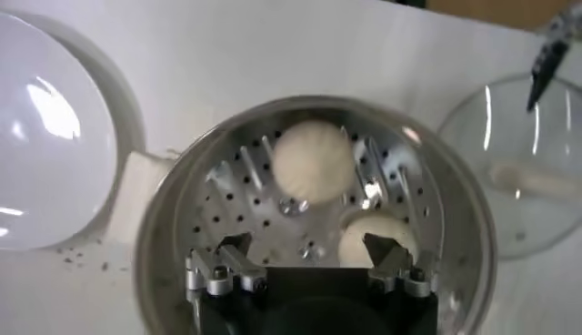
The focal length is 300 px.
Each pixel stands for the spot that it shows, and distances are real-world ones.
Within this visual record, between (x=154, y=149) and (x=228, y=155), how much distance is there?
7.72 inches

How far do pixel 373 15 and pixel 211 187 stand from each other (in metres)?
0.316

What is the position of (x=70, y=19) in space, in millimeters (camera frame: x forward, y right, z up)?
(388, -294, 196)

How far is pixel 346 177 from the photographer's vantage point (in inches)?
10.37

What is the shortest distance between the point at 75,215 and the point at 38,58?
21.7 cm

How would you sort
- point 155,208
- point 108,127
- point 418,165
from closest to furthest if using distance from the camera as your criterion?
1. point 155,208
2. point 418,165
3. point 108,127

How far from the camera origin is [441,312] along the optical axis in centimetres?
29.6

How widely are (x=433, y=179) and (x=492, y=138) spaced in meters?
0.224

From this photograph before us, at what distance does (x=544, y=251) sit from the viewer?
494mm

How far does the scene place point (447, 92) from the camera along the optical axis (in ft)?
1.410

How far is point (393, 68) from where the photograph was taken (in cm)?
42.0

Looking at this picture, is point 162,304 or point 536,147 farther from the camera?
point 536,147

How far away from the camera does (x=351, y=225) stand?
0.309 metres

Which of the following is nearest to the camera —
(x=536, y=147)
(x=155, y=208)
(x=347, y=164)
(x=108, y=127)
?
(x=155, y=208)

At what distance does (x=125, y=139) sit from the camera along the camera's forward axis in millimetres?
426

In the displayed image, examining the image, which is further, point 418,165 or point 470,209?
point 418,165

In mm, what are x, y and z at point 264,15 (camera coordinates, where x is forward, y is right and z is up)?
(397, -41, 205)

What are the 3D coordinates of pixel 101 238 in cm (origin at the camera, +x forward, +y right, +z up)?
(45.9, -30.0, -10.9)

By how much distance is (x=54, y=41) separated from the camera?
37.1 cm

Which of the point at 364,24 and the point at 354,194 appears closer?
the point at 354,194

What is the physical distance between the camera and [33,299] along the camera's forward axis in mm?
479

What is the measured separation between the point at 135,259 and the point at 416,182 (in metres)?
0.269

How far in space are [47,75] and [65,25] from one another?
0.070 metres
